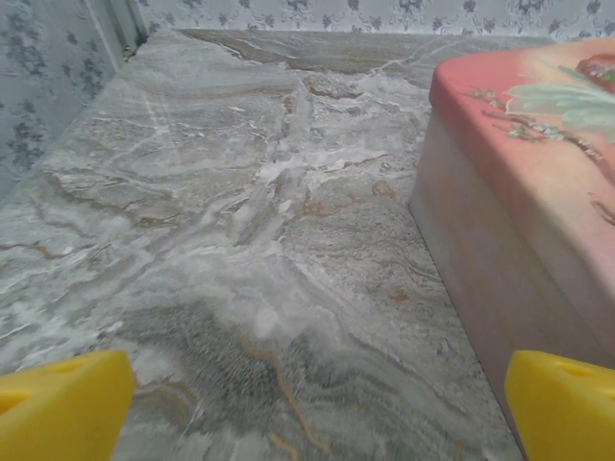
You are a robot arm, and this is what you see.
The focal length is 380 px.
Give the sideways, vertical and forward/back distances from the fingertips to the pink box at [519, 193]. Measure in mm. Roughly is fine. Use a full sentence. To touch the pink box at [519, 193], the robot must shift its gripper 63 mm to the right, 32 mm up and 40 mm forward.
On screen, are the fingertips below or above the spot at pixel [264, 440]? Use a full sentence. In the 2D image, the fingertips are above the spot at pixel [264, 440].
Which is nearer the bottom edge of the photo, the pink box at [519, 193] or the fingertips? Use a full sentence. The fingertips are nearer the bottom of the photo than the pink box at [519, 193].
